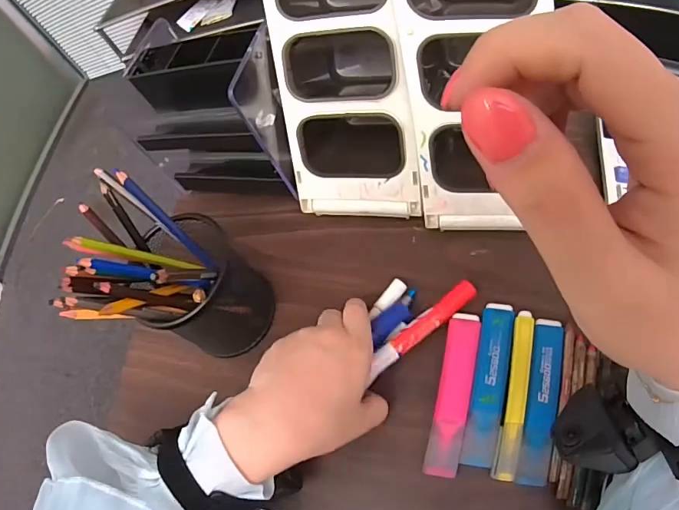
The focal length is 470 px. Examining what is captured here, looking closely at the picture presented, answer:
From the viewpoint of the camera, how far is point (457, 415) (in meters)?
0.311

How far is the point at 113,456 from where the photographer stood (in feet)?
0.872

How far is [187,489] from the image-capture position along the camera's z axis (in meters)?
0.241

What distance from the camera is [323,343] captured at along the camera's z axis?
290 mm

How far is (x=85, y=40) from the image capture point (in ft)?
5.717

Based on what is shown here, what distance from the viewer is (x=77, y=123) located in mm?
1750

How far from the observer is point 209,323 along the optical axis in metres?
0.374

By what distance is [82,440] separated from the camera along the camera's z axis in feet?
0.942
